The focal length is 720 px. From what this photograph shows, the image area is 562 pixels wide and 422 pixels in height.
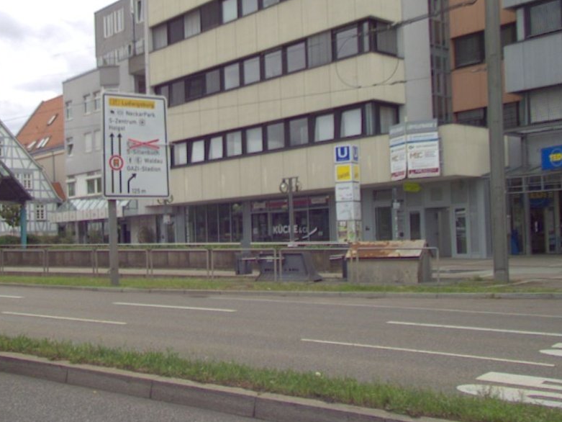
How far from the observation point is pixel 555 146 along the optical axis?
33626 mm

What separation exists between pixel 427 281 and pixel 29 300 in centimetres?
1026

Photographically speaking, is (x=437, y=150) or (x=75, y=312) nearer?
(x=75, y=312)

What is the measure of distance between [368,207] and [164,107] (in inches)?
721

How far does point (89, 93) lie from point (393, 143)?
93.5 ft

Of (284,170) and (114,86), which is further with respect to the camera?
(114,86)

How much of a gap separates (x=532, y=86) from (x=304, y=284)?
1861cm

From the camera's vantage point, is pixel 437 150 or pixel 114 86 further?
pixel 114 86

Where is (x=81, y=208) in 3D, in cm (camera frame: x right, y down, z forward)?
(-1542, -17, 5397)

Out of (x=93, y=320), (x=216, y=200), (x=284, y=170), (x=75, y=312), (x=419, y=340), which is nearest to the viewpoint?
(x=419, y=340)

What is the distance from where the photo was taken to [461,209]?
3413cm

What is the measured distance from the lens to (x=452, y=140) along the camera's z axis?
31772 millimetres

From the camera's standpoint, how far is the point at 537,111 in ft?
113

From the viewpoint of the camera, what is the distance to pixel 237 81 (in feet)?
140

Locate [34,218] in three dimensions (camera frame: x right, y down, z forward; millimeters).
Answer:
(-22215, 637, 62451)

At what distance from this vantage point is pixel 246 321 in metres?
12.2

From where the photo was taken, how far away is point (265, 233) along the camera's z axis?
139ft

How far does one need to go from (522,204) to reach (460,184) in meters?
4.24

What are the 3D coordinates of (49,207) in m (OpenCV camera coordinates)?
(-21.22, -0.36, 63.52)

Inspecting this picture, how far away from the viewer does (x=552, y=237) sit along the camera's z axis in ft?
120

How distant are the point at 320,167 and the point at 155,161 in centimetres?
1681

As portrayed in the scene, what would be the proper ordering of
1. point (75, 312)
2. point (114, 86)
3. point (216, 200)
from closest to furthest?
point (75, 312) < point (216, 200) < point (114, 86)

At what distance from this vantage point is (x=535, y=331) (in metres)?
11.6
